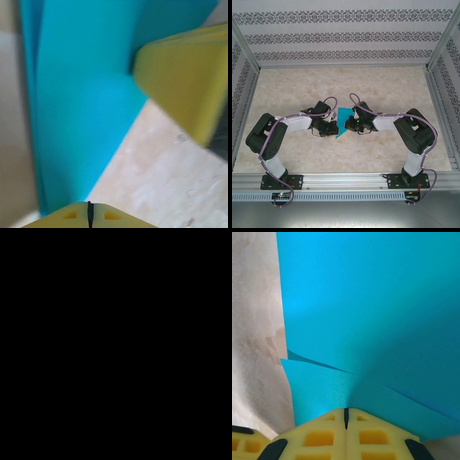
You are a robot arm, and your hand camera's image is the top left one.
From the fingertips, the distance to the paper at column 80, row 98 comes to 2 inches.
